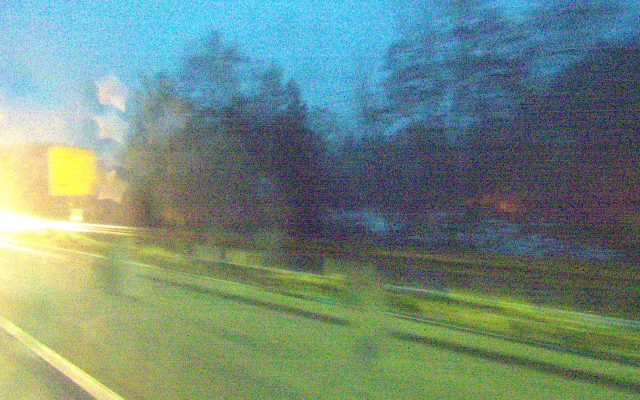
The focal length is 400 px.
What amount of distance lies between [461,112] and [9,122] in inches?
1084

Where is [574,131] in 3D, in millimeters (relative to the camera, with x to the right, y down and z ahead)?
(15228, -4003, 24944)

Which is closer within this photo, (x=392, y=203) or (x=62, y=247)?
(x=62, y=247)

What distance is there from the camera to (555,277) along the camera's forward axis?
15.8 ft

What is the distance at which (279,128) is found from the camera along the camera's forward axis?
135ft

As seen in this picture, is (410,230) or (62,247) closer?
(62,247)

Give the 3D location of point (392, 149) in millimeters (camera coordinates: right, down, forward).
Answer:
(5765, -3953, 32352)

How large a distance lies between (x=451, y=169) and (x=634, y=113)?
49.1 feet

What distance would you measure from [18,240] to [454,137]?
1220 inches

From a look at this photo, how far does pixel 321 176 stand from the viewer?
59.1 metres

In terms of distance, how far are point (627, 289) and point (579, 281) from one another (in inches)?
16.3

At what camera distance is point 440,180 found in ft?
115

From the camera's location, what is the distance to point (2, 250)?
12913 millimetres

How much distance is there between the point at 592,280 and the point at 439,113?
31281 mm

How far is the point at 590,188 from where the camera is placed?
2912cm

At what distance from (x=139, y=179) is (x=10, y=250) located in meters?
38.9

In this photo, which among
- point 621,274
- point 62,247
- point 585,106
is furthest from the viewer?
point 585,106

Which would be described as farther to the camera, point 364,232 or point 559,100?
point 364,232

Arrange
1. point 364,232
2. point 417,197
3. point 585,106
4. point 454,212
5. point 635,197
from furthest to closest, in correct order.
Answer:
point 364,232 → point 417,197 → point 454,212 → point 635,197 → point 585,106

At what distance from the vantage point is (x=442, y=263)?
567cm

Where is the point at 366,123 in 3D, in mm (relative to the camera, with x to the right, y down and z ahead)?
(3961, -6452, 34789)

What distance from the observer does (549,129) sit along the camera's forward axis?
25768mm

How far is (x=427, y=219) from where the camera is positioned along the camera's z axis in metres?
32.5
